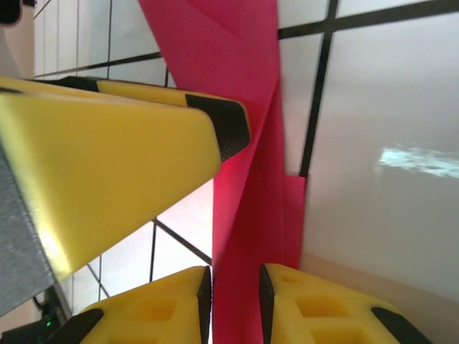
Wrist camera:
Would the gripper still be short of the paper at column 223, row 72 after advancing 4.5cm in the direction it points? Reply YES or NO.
YES
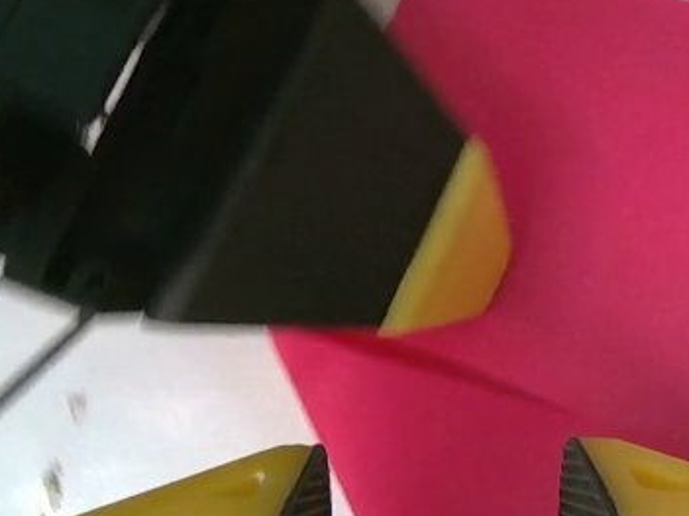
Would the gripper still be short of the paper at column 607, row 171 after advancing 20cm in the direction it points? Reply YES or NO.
NO
